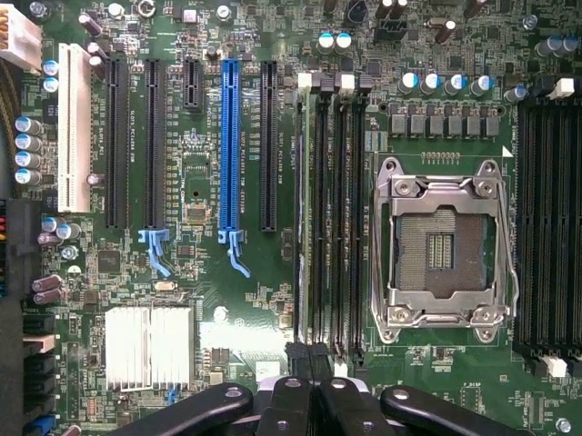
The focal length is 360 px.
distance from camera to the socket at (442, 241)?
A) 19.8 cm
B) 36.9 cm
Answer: A
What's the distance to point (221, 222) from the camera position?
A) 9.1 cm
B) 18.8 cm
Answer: B
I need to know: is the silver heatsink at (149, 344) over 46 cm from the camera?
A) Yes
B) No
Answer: B
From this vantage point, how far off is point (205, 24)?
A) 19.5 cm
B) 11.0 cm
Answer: A
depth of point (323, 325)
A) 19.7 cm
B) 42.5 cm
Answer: A
